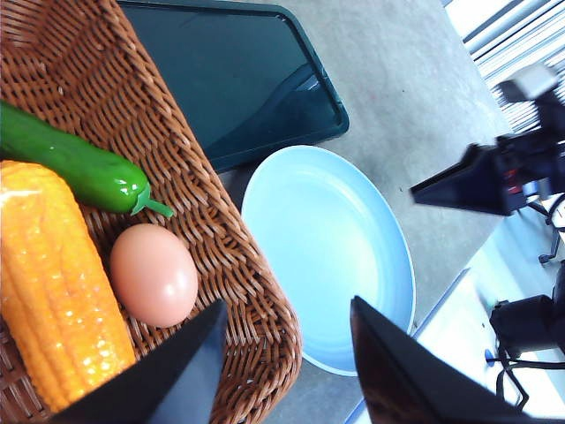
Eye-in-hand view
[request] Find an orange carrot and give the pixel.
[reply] no orange carrot in view
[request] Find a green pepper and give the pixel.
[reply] x=75, y=162
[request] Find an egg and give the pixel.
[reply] x=154, y=273
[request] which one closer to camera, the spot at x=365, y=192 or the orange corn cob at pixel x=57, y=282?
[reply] the orange corn cob at pixel x=57, y=282
